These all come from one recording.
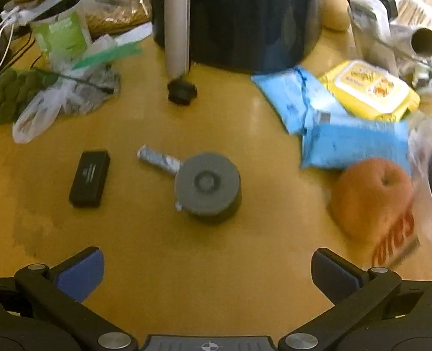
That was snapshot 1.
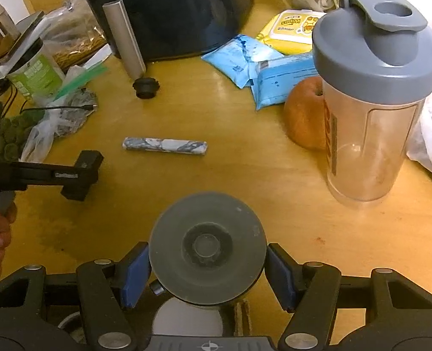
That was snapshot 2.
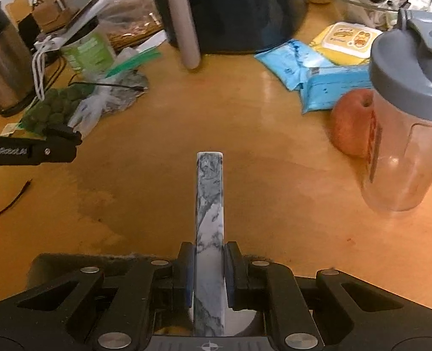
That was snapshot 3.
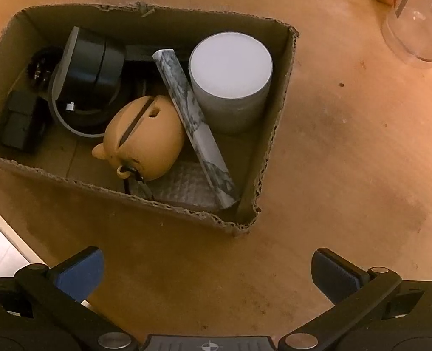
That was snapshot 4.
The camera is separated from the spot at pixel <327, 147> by 24.5 cm.
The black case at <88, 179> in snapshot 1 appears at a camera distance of 31.9 cm.
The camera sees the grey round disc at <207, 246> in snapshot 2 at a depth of 12.9 cm.
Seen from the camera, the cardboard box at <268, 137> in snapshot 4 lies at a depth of 16.7 cm.
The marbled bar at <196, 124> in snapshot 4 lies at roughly 20.9 cm from the camera.
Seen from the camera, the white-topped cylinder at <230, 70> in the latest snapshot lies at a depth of 19.0 cm.
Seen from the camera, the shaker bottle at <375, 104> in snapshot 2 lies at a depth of 16.8 cm.
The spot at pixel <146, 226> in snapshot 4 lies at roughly 23.6 cm from the camera.
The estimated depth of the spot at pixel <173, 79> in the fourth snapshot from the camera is 20.7 cm.
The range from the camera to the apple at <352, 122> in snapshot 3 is 31.1 cm.
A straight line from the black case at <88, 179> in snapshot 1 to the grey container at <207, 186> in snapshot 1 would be 13.6 cm long.
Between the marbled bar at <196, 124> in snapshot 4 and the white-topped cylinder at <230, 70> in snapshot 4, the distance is 4.3 cm.
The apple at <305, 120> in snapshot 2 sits 30.6 cm from the camera.
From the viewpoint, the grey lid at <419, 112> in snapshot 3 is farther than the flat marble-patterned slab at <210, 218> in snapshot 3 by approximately 3.6 cm.
